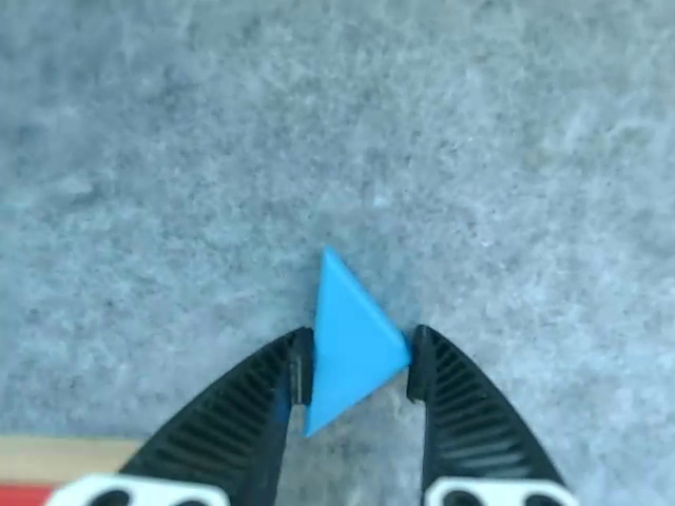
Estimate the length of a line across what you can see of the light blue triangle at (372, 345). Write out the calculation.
True span ≈ 2.2 cm
Opposite edges: (314, 340), (408, 349)
Span in the image = √((408 − 314)² + (349 − 340)²) = 94 px
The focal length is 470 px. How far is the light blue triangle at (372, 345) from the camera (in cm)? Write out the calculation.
Depth = focal length × true span ÷ span in the image = 470 × 2.2 ÷ 94 = 11.0 cm
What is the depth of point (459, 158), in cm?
11.2
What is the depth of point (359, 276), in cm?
11.9
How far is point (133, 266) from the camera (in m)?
0.12
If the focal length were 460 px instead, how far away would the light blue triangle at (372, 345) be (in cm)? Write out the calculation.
Depth = focal length × true span ÷ span in the image = 460 × 2.2 ÷ 94 = 10.8 cm
